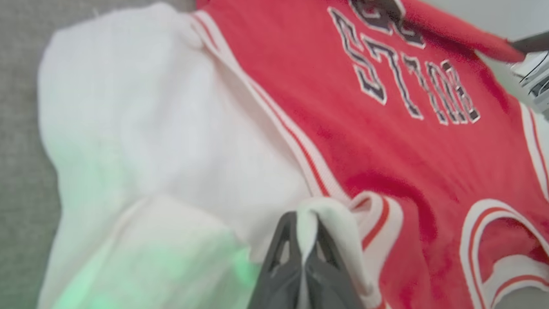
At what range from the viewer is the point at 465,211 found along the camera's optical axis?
0.606ft

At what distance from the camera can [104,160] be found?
0.102 metres

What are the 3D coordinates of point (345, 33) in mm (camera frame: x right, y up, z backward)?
(49, 83, -221)

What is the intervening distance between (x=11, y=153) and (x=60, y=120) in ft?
0.056

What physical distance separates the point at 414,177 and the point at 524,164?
0.583ft

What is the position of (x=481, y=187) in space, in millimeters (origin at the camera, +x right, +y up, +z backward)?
(146, -23, -211)

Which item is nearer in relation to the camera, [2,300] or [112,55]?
[2,300]

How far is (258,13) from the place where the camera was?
184 millimetres

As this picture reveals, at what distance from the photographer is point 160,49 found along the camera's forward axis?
140 millimetres

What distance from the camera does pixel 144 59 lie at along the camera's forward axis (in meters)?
0.134

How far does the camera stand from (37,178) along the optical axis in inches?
3.96

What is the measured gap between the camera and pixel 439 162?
0.200 m

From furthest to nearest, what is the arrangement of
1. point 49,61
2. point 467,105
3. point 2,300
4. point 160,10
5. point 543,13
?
point 543,13 → point 467,105 → point 160,10 → point 49,61 → point 2,300

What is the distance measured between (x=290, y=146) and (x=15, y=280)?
0.328ft

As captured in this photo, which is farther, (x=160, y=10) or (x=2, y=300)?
(x=160, y=10)

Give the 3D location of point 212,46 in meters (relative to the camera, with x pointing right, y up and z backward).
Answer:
(-0.029, 0.050, -0.154)

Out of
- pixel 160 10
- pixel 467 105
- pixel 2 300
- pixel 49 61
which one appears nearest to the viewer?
pixel 2 300

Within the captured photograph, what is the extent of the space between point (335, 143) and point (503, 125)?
239mm

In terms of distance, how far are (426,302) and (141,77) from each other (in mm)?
154

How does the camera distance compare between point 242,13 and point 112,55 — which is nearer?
point 112,55

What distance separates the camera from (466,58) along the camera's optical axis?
1.041 feet

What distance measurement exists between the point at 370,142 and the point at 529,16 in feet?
3.715

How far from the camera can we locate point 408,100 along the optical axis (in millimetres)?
226
